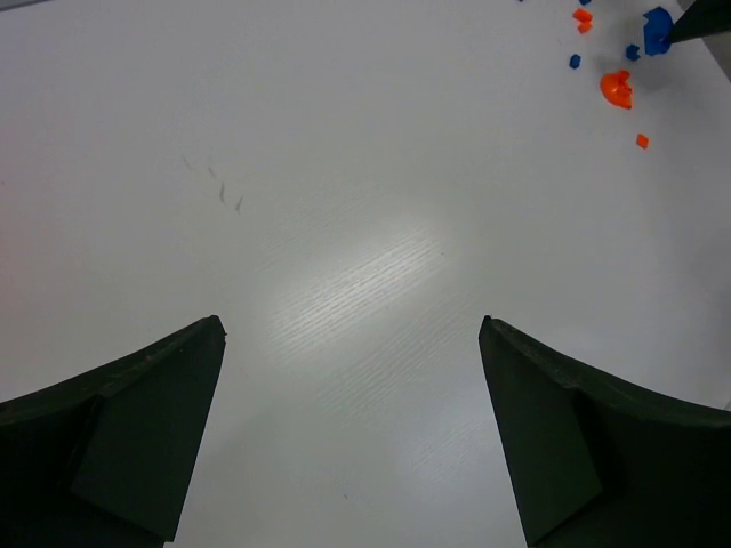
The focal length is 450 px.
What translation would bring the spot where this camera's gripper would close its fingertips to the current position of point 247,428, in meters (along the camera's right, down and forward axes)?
(-0.090, 0.103, 0.202)

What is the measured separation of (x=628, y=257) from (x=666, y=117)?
9.19 inches

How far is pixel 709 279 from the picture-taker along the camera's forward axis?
0.556 m

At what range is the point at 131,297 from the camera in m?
0.347

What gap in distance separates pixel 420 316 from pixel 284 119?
0.743ft

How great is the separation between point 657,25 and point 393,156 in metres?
0.374

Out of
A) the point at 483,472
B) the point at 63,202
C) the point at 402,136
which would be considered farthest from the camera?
the point at 402,136

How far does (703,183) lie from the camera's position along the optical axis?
59.5 cm

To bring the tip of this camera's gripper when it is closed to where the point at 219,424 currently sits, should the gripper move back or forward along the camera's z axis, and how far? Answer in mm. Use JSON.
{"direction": "forward", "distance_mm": 196}

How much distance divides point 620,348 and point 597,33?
423mm

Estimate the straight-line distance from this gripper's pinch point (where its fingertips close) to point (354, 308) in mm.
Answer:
253

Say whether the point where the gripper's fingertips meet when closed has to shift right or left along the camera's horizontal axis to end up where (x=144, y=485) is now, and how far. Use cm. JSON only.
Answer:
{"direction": "left", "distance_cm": 4.4}

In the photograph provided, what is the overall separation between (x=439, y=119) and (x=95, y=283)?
1.188 feet

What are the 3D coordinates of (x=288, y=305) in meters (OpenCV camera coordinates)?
(-0.070, 0.026, 0.383)

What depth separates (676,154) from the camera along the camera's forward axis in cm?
59.1

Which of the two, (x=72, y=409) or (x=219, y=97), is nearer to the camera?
(x=72, y=409)

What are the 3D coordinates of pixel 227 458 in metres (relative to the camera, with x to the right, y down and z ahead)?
(-0.109, 0.141, 0.342)

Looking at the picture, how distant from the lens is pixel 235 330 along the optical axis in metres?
0.365

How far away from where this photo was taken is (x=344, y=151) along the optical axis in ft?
1.427

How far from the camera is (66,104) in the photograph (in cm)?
36.5

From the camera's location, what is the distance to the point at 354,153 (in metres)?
0.438

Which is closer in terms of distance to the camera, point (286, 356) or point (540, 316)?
point (286, 356)

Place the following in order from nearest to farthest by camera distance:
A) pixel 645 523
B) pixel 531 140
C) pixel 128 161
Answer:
pixel 645 523 → pixel 128 161 → pixel 531 140

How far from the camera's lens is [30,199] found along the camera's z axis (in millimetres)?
340

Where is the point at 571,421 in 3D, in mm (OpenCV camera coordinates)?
(38, 28, 83)

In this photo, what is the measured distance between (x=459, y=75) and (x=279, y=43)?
20.1cm

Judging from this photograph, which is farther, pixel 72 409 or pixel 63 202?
pixel 63 202
